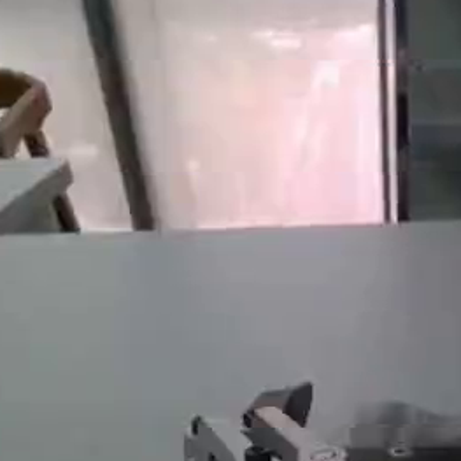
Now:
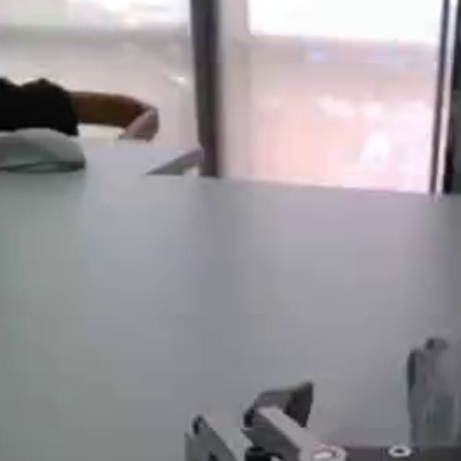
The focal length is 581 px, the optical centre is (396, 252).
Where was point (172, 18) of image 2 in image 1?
out of view
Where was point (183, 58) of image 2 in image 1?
[72, 13]
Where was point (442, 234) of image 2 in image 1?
[400, 324]
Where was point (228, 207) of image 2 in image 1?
[71, 301]
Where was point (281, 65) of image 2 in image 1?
[192, 13]
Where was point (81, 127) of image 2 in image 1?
out of view
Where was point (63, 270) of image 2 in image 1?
out of view
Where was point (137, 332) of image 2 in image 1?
out of view
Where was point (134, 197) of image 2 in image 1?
out of view
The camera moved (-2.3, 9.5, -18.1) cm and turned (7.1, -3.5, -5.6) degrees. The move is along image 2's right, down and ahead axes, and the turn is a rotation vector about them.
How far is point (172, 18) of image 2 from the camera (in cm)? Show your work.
Same point in image 1: out of view, so can't triangulate
Depth by eye: about 166.7 cm
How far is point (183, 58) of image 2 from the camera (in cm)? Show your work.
Same point in image 1: (72, 13)
Lens distortion: small
Without the rotation = (72, 13) rotated by (-7.1, 3.5, 5.6) degrees = (149, 73)
Parallax in x = 149 - 183 = -34 px
Pixels from centre = 149 - 396 = -247 px
Depth = (focal length * move right - pixels from centre * move ahead) / parallax = (581 * (-2.3) - (-247) * (-18.1)) / (-34) = (-1336.3 - 4470.7) / (-34) = -5807 / (-34) = 170.8 cm
